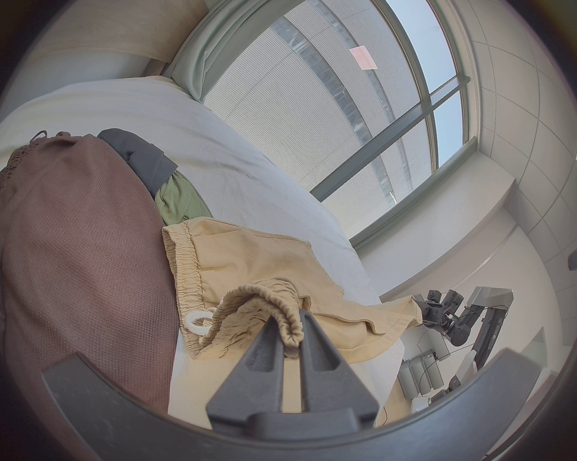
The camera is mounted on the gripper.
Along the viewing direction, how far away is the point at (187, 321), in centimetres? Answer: About 12.9 cm.
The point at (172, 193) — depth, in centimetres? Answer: I'd estimate 19.8 cm.
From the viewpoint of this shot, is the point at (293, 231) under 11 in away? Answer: no
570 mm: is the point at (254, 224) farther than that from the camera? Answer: no
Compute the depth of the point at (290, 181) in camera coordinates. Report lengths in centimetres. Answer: Estimated at 105.6 cm.
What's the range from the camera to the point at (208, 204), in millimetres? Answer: 290 mm from the camera.
